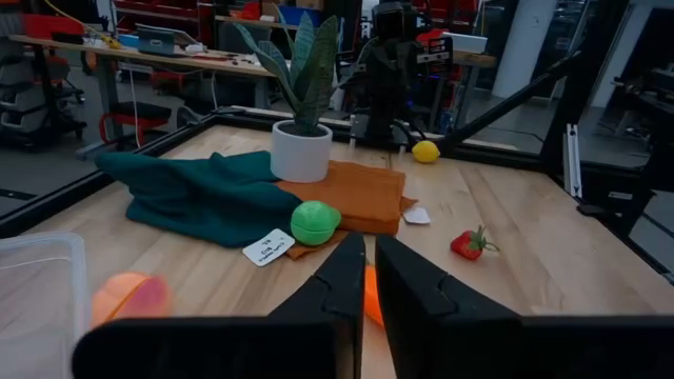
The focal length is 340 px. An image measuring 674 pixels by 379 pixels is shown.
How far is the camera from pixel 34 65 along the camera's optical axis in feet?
8.86

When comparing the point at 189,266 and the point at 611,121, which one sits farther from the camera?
the point at 611,121

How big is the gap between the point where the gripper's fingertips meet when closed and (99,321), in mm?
233

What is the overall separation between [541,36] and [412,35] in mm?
5166

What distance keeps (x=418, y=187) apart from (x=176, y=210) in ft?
1.23

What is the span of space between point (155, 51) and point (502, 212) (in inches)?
98.46

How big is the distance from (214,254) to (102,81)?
3105mm

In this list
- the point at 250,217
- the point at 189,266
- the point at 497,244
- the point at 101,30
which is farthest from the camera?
the point at 101,30

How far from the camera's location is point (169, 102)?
3431 millimetres

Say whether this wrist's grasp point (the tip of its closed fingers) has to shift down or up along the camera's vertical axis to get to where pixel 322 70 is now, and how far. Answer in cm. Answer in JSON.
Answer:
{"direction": "up", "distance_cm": 18.4}

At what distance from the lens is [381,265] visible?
9.4 centimetres

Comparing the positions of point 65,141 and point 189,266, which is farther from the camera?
point 65,141

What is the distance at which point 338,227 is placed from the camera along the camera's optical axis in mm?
426

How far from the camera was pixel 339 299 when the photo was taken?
6.4 cm

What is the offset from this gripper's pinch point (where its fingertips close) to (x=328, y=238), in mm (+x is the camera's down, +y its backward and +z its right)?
(32, -273, -23)

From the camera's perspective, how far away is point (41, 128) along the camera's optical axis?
278.6cm

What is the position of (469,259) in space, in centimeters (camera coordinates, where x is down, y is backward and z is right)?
(8.0, -40.7, 15.5)

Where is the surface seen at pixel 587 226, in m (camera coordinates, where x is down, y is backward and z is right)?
(0.053, -0.522, 0.383)

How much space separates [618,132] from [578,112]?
4855 millimetres

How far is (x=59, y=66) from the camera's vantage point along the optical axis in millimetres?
2871

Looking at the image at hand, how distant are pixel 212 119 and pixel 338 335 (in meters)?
0.81

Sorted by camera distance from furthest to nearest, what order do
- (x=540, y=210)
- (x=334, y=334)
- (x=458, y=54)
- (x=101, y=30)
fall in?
(x=101, y=30) → (x=458, y=54) → (x=540, y=210) → (x=334, y=334)

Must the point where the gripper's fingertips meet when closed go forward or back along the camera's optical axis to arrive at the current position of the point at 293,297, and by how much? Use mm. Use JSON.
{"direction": "back", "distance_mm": 44}

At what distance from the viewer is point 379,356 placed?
0.897ft

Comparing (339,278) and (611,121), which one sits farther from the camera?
(611,121)

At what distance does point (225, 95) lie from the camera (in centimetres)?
277.1

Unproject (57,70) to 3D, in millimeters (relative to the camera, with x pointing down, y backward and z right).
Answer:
(-1041, -2856, -2390)
